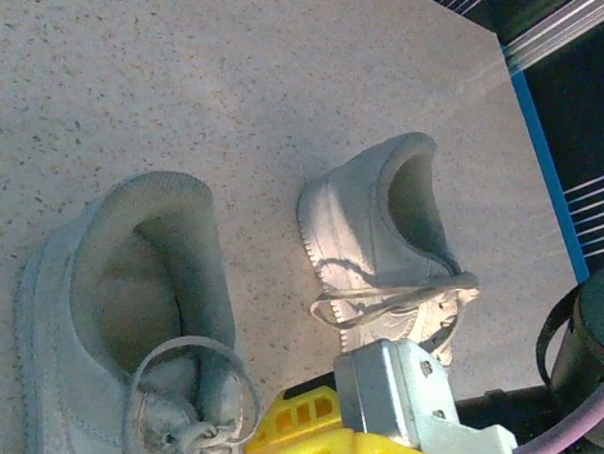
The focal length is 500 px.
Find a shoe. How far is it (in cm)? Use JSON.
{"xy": [119, 286], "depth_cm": 25.0}
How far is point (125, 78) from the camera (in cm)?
33.8
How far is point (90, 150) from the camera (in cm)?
30.8
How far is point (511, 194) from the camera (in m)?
0.69
